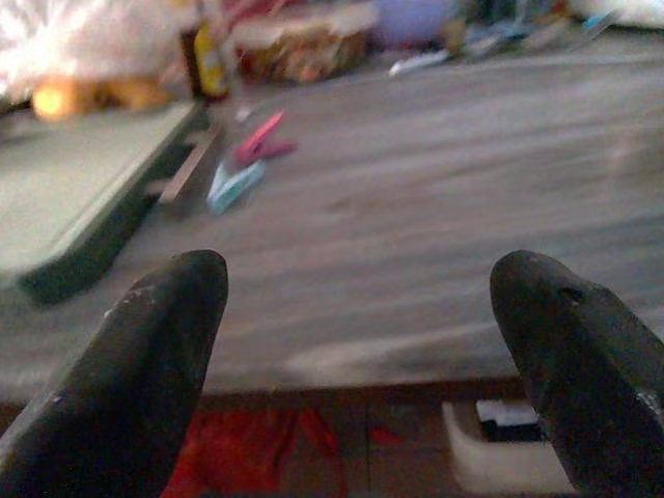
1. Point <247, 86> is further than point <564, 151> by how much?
23.8 cm.
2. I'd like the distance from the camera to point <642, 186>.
I'd estimate 23.0 cm.
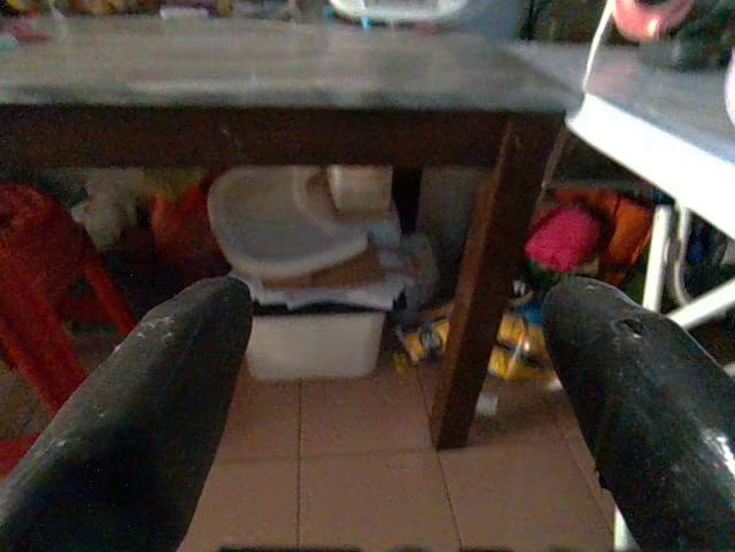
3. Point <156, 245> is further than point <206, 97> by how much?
58.4 cm.
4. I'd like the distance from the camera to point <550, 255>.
I'd estimate 97.0 cm.
